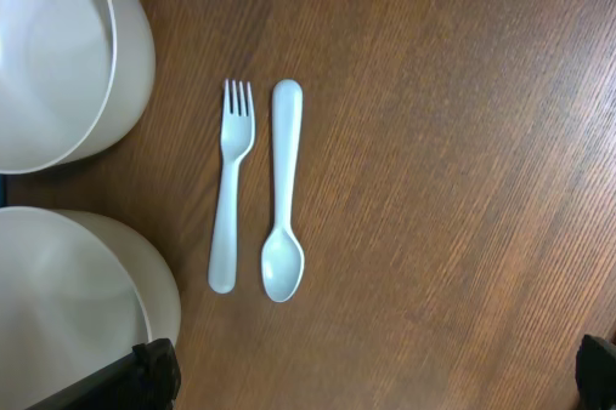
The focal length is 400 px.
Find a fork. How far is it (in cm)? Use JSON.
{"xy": [237, 138], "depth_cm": 29.0}
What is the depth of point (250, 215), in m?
0.302
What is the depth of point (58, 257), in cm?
32.3
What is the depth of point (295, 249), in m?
0.295
